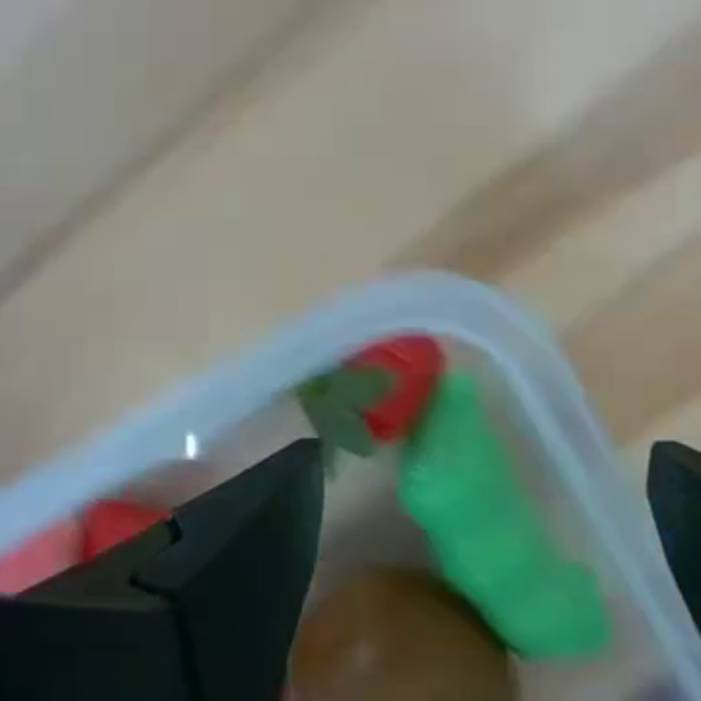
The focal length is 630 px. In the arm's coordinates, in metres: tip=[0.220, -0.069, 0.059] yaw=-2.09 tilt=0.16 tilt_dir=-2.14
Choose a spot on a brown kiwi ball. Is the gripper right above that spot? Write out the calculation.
Brown kiwi ball: pixel (398, 643)
Spot straight below the gripper: (446, 377)
Offset right in the image: about -0.015 m
Offset up in the image: about -0.065 m
Image right, in the arm's axes = (cos(yaw), sin(yaw)) = (cos(-2.09), sin(-2.09)) = (-0.496, -0.868)
Image up, in the arm's axes = (-sin(yaw), cos(yaw)) = (0.868, -0.496)
Move = offset right * image right + offset up * image up = -0.015 * (-0.496, -0.868) + (-0.065) * (0.868, -0.496) = (-0.049, 0.045) m
Goal = tip + move = (0.220, -0.069) + (-0.049, 0.045) = (0.171, -0.024) m
Distance to move = sqrt((-0.049)^2 + 0.045^2) = 0.067 m
Lined up (within 0.02 m)? 0.067 >= 0.02, so no
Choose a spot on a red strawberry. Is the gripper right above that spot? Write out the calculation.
Red strawberry: pixel (411, 390)
Spot straight below the gripper: (446, 377)
Offset right in the image: about -0.008 m
Offset up in the image: about -0.001 m
Image right, in the arm's axes = (cos(yaw), sin(yaw)) = (cos(-2.09), sin(-2.09)) = (-0.496, -0.868)
Image up, in the arm's axes = (-sin(yaw), cos(yaw)) = (0.868, -0.496)
Move = offset right * image right + offset up * image up = -0.008 * (-0.496, -0.868) + (-0.001) * (0.868, -0.496) = (0.003, 0.007) m
Goal = tip + move = (0.220, -0.069) + (0.003, 0.007) = (0.223, -0.062) m
Distance to move = sqrt(0.003^2 + 0.007^2) = 0.008 m
Lined up (within 0.02 m)? 0.008 < 0.02, so yes
